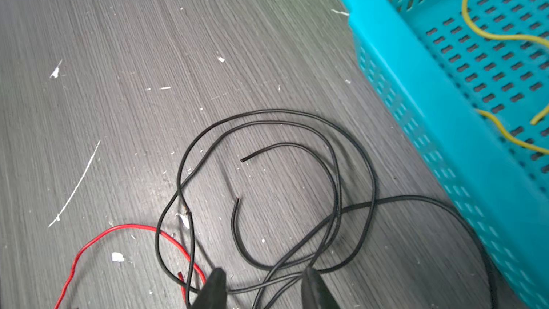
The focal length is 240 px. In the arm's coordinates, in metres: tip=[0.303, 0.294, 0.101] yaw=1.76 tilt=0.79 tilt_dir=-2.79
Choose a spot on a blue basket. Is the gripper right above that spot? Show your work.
Blue basket: pixel (546, 209)
Going straight down, the gripper lands at: (287, 255)
Offset right in the image ≈ 0.084 m
Offset up in the image ≈ 0.025 m
Image right, in the arm's axes = (cos(yaw), sin(yaw)) = (cos(1.76), sin(1.76)) = (-0.188, 0.982)
Image up, in the arm's axes = (-sin(yaw), cos(yaw)) = (-0.982, -0.188)
Move = offset right × image right + offset up × image up = 0.084 × (-0.188, 0.982) + 0.025 × (-0.982, -0.188) = (-0.040, 0.078) m
New position = tip + move = (0.303, 0.294) + (-0.040, 0.078) = (0.263, 0.372) m
Length of the move = √((-0.040)² + 0.078²) = 0.088 m
Lined up (within 0.02 m)? 0.088 ≥ 0.02, so no
